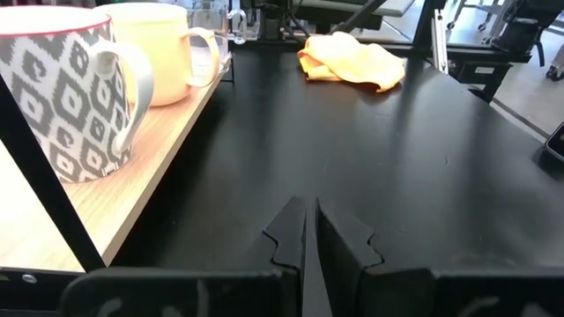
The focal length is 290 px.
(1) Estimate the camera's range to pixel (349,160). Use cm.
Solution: 33.0 cm
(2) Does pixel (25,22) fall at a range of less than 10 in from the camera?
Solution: yep
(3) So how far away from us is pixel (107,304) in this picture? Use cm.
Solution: 3.8 cm
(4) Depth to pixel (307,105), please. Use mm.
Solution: 443 mm
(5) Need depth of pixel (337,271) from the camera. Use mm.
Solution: 80 mm
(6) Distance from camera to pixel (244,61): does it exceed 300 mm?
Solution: yep
